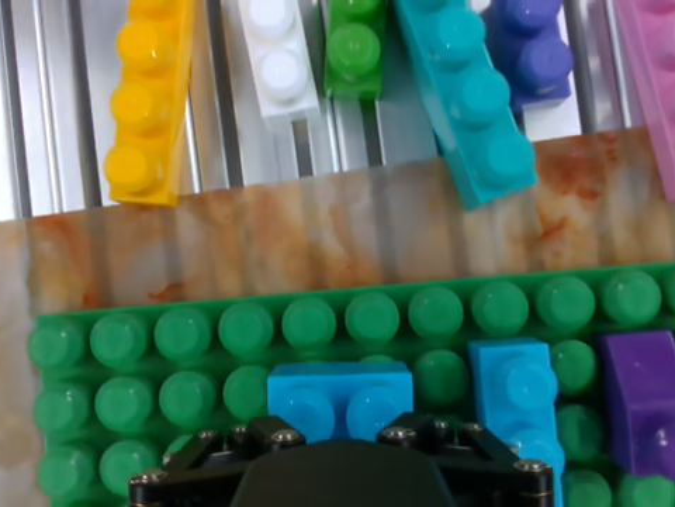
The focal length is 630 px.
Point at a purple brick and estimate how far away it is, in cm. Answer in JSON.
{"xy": [658, 441], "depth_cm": 28.2}
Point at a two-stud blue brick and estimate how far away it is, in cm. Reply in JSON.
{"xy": [515, 380], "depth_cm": 27.6}
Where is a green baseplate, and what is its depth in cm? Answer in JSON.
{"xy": [152, 371], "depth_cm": 32.9}
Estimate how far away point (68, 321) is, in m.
0.322
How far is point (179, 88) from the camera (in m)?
0.348
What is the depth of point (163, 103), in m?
0.334
